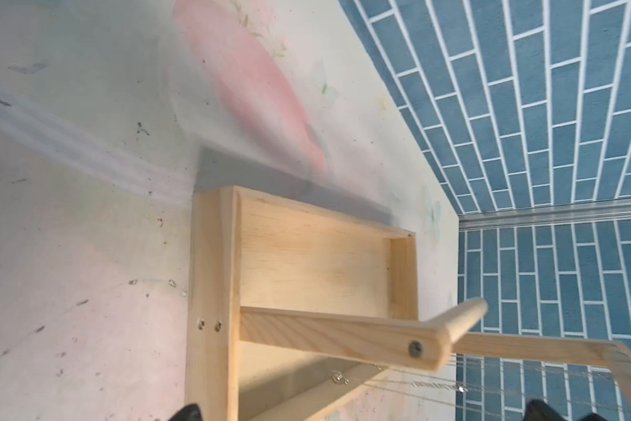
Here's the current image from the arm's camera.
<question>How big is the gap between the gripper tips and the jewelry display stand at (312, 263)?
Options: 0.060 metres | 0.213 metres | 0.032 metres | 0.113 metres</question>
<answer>0.213 metres</answer>
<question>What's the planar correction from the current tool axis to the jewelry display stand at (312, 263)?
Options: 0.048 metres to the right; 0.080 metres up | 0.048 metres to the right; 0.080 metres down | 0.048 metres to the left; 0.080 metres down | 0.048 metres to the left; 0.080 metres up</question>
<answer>0.048 metres to the left; 0.080 metres down</answer>
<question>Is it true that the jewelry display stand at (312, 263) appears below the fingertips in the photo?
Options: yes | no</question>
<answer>no</answer>
